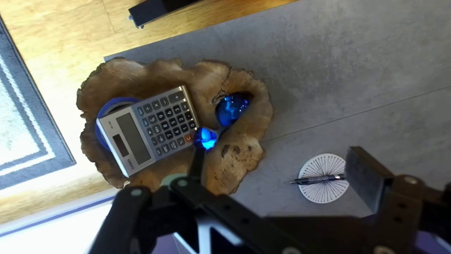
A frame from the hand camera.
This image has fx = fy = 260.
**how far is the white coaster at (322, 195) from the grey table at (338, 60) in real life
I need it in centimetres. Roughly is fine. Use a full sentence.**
Measured point to point, the grey table at (338, 60) and the white coaster at (322, 195) are 26 centimetres apart.

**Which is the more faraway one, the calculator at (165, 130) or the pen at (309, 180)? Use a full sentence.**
Of the calculator at (165, 130) and the pen at (309, 180), the camera is farther from the pen.

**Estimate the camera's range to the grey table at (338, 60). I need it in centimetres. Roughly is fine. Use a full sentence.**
The distance from the camera to the grey table at (338, 60) is 46 centimetres.

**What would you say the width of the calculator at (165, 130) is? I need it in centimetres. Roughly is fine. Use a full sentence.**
The physical width of the calculator at (165, 130) comes out to 14 centimetres.

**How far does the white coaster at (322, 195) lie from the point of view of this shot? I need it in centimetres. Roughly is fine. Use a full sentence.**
The white coaster at (322, 195) is at a depth of 51 centimetres.

